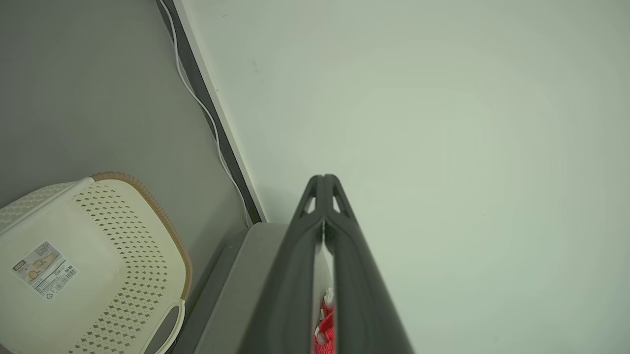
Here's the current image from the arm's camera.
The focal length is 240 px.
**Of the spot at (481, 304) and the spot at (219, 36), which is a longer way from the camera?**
spot at (481, 304)

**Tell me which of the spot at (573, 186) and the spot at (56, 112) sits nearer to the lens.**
spot at (56, 112)

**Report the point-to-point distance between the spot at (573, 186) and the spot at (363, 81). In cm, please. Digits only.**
61.7

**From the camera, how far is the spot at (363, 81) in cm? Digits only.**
52.7

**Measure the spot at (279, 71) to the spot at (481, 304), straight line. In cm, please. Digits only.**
115.9

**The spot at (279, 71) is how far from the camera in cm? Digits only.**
54.5

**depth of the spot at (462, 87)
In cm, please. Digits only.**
49.5

